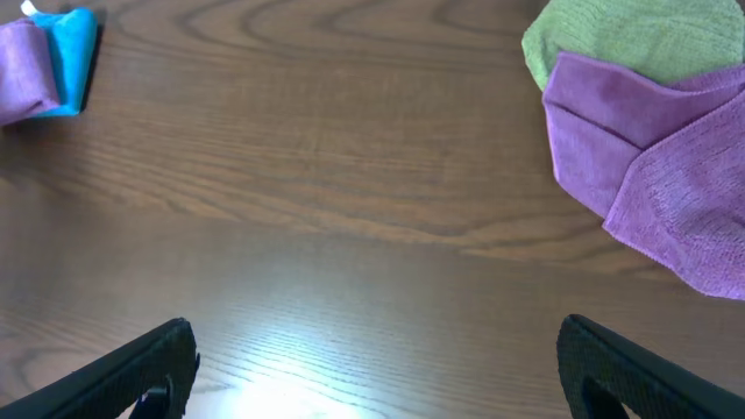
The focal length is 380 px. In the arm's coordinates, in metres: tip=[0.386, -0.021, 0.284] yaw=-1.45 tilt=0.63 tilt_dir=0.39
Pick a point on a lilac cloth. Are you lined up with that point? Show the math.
Lilac cloth: pixel (647, 137)
Where the gripper would land if lowered vertically: (425, 293)
Gap right in the picture ≈ 0.200 m
Gap up in the picture ≈ 0.141 m
Picture right, in the arm's axes = (cos(yaw), sin(yaw)) = (cos(-1.45), sin(-1.45)) = (0.121, -0.993)
Picture up, in the arm's axes = (-sin(yaw), cos(yaw)) = (0.993, 0.121)
Move = gap right × picture right + gap up × picture up = 0.200 × (0.121, -0.993) + 0.141 × (0.993, 0.121) = (0.164, -0.182) m
Goal = tip + move = (0.386, -0.021) + (0.164, -0.182) = (0.550, -0.203) m
Length of the move = √(0.164² + (-0.182)²) = 0.245 m
Lined up (within 0.02 m)? 0.245 ≥ 0.02, so no
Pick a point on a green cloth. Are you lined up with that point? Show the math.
Green cloth: pixel (671, 38)
Where the gripper would land if lowered vertically: (425, 293)
Gap right in the picture ≈ 0.213 m
Gap up in the picture ≈ 0.218 m
Picture right, in the arm's axes = (cos(yaw), sin(yaw)) = (cos(-1.45), sin(-1.45)) = (0.121, -0.993)
Picture up, in the arm's axes = (-sin(yaw), cos(yaw)) = (0.993, 0.121)
Move = gap right × picture right + gap up × picture up = 0.213 × (0.121, -0.993) + 0.218 × (0.993, 0.121) = (0.242, -0.185) m
Goal = tip + move = (0.386, -0.021) + (0.242, -0.185) = (0.628, -0.206) m
Length of the move = √(0.242² + (-0.185)²) = 0.305 m
Lined up (within 0.02 m)? 0.305 ≥ 0.02, so no
